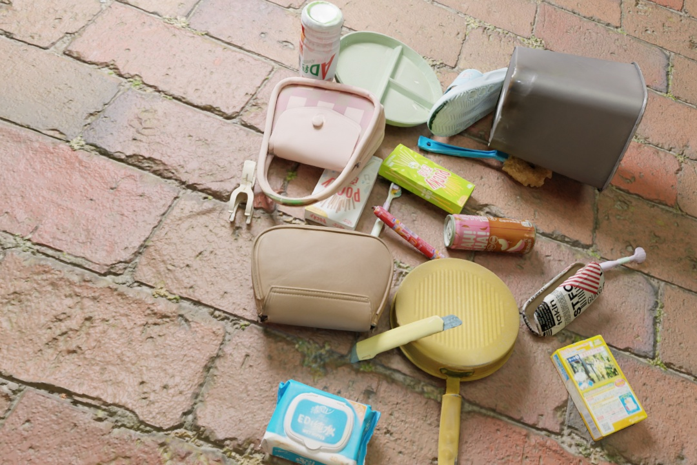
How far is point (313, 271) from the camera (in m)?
0.809
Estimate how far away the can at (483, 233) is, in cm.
98.8
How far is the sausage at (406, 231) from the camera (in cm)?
96.2
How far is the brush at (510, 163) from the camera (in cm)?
109.5
